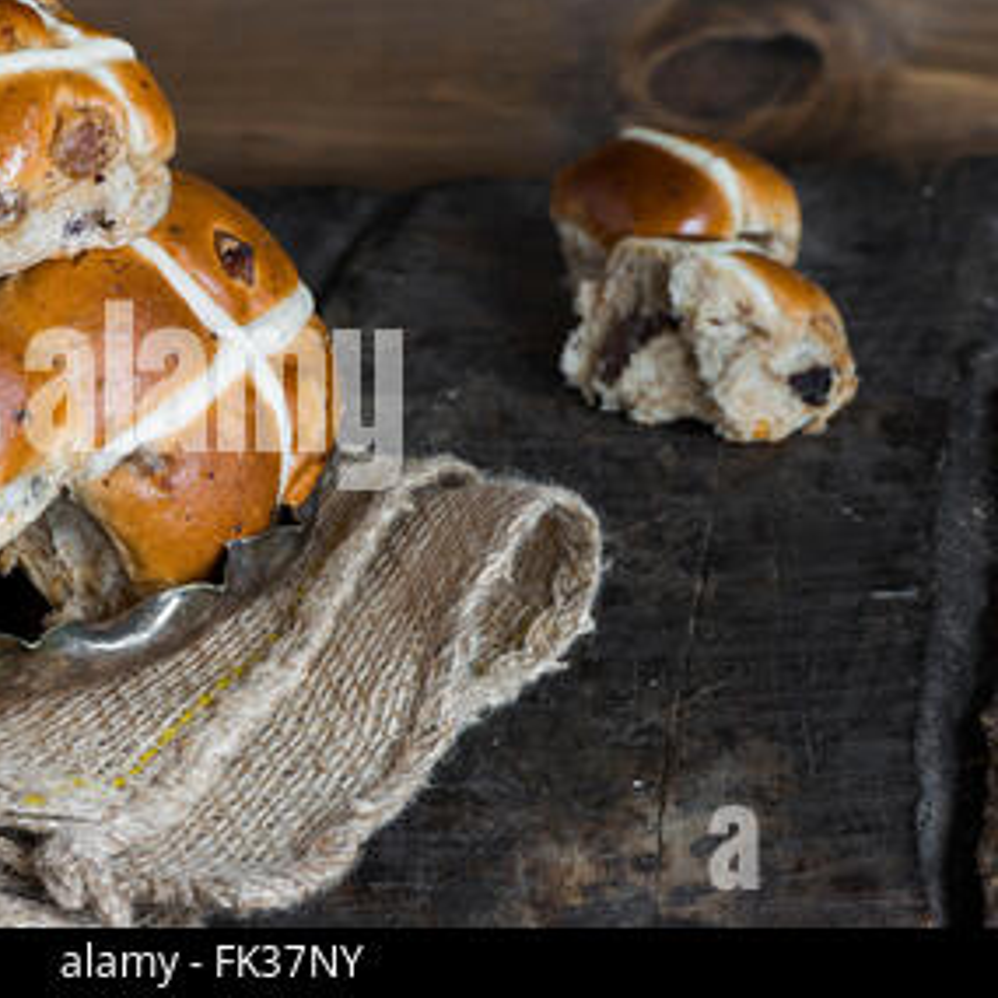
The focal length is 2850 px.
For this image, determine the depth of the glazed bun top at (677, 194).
Around 28.8 in.
